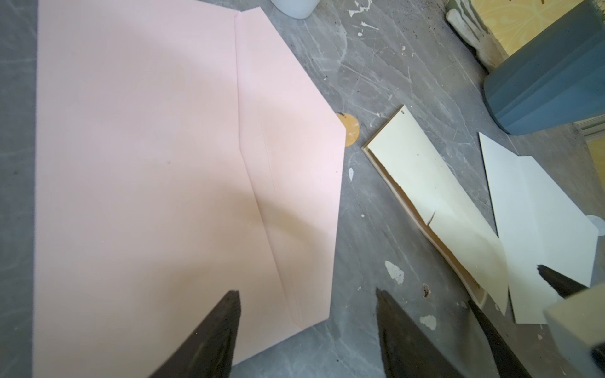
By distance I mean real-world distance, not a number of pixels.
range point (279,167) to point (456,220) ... 7.7 in
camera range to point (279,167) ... 5.8 in
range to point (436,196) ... 8.6 in
